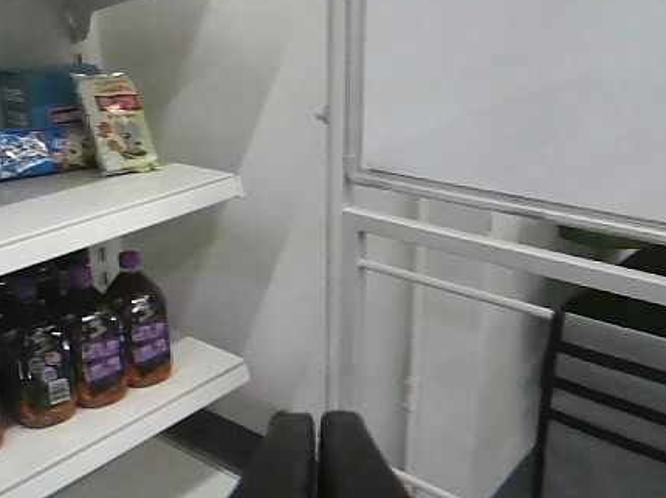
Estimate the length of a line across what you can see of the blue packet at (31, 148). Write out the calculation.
Physical size ≈ 7.0 cm
Endpoints: (28, 128), (36, 175)
Size in the image = √((36 − 28)² + (175 − 128)²) = 48 px
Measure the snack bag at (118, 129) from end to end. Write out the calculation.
Physical size ≈ 15.2 cm
Endpoints: (103, 74), (130, 171)
Size in the image = √((130 − 103)² + (171 − 74)²) = 101 px
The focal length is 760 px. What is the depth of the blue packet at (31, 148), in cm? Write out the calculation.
Depth = focal length × physical size / size in the image = 760 × 7.0 / 48 = 110.8 cm
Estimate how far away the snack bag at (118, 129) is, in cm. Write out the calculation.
Depth = focal length × physical size / size in the image = 760 × 15.2 / 101 = 114.4 cm
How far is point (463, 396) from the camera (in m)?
1.234
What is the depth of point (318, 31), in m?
1.176
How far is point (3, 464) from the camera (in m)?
0.973
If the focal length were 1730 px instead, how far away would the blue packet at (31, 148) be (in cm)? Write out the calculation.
Depth = focal length × physical size / size in the image = 1730 × 7.0 / 48 = 252.3 cm
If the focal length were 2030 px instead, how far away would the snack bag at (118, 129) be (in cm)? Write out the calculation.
Depth = focal length × physical size / size in the image = 2030 × 15.2 / 101 = 305.5 cm
